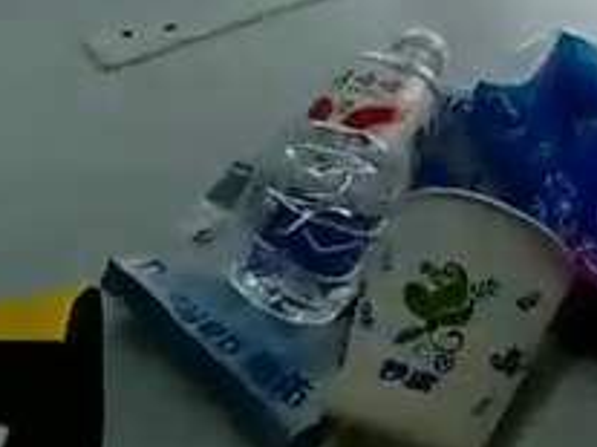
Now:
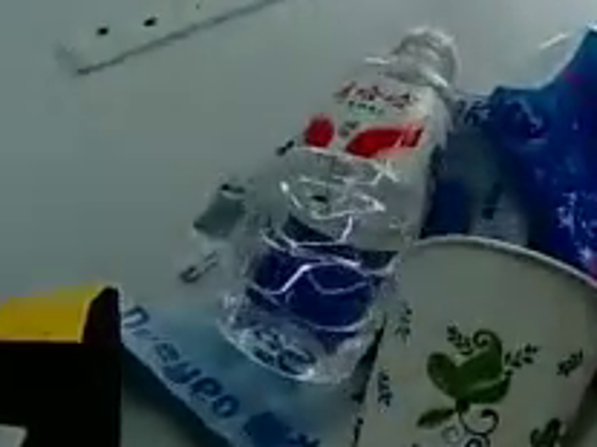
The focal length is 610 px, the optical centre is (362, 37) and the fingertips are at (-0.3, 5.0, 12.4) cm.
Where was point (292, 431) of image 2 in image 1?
[287, 369]
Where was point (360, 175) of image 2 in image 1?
[355, 144]
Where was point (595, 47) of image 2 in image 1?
[567, 48]
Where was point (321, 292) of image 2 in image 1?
[317, 250]
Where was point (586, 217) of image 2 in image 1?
[559, 198]
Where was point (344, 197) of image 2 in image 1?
[341, 159]
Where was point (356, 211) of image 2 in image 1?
[350, 171]
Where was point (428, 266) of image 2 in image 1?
[408, 216]
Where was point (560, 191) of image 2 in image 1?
[537, 174]
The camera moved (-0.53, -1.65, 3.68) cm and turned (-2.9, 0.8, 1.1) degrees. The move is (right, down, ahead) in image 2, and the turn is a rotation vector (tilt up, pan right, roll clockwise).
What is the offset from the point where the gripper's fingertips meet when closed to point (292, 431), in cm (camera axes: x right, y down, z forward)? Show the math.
Match in image 1: (287, 369)
Lens distortion: too large to triangulate
Estimated depth ≈ 17.3 cm
Right of the camera ≈ -2.3 cm
Down from the camera ≈ 13.2 cm
Offset = (right, down, depth) − fingertips = (-2.3, 13.2, 17.3) − (-0.3, 5.0, 12.4) = (-2.0, 8.2, 4.9) cm
Between the fingers? no
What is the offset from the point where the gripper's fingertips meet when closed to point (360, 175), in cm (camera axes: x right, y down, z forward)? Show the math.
Match in image 1: (355, 144)
Lens distortion: small
With the camera's turn undone = (355, 144) rotated by (2.9, -0.8, -1.1) degrees = (348, 113)
Disparity in y = 113 − 175 = -62 px
Pixels from centre = 113 − 37 = 76 px
Depth = (focal length × move down − pixels from centre × move ahead) ÷ disparity = (610 × (-1.65) − 76 × 3.68) ÷ (-62) = (-1006.5 − 279.68) ÷ (-62) = -1286.18 ÷ (-62) = 20.7 cm
Right of the camera = (x − centre x) × depth ÷ focal length = (360 − 362) × 20.7 ÷ 610 = -0.1 cm
Down from the camera = (y − centre y) × depth ÷ focal length = (175 − 37) × 20.7 ÷ 610 = 4.7 cm
Offset = (right, down, depth) − fingertips = (-0.1, 4.7, 20.7) − (-0.3, 5.0, 12.4) = (0.2, -0.3, 8.3) cm
Between the fingers? no
